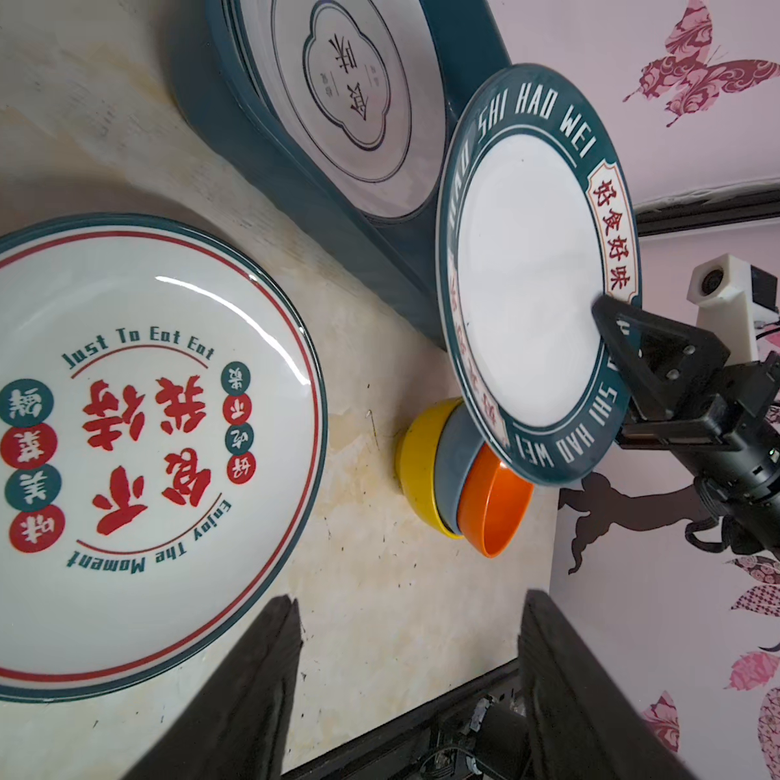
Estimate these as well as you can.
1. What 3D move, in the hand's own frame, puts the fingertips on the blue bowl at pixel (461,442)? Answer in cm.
right 4.6 centimetres, down 9.6 centimetres and forward 20.0 centimetres
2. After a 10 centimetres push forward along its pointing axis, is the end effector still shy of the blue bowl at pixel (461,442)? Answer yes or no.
yes
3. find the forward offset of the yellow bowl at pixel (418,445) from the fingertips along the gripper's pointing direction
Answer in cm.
22.4 centimetres
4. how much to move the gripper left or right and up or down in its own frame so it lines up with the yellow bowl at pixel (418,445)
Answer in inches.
right 0.6 inches and down 4.6 inches
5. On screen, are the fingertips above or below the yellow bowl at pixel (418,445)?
below
